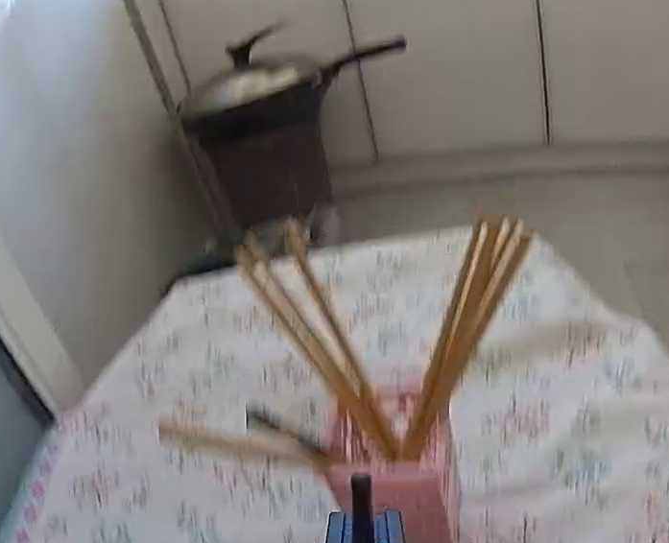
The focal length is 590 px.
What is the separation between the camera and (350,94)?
4.343 ft

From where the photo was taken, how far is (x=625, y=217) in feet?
3.82

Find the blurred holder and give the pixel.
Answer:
[410,498]

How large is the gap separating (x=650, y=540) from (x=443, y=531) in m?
0.15

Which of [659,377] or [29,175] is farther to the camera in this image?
[29,175]

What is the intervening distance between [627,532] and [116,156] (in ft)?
3.30

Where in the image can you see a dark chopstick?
(362, 495)

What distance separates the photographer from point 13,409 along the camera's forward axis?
58.3 cm

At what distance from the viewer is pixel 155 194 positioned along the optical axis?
116.5cm

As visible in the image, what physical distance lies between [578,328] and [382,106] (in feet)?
3.04

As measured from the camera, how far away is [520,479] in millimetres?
403

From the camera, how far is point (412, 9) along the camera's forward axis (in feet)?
3.90

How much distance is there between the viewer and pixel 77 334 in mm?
870

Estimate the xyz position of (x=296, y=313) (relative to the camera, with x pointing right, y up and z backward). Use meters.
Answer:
(-0.025, -0.027, -0.381)

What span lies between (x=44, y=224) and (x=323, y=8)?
75.2cm

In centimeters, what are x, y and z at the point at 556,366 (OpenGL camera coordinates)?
(19.6, -8.0, -49.3)

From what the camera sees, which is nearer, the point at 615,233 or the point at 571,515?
the point at 571,515

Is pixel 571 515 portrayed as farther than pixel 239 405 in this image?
No

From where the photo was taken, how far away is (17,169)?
76.4 centimetres
